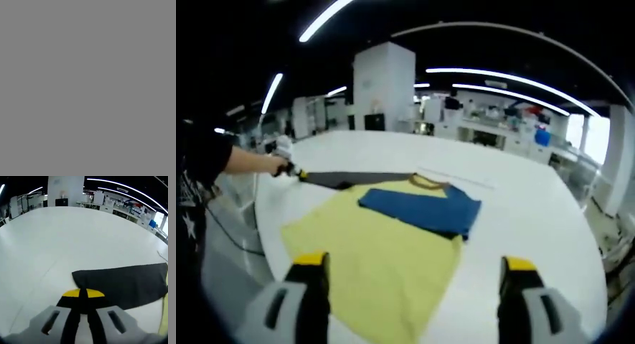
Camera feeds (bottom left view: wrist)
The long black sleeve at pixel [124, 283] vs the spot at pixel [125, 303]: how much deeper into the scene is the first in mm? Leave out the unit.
29
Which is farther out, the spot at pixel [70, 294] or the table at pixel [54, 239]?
table at pixel [54, 239]
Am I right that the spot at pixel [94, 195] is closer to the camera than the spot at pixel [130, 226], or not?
No
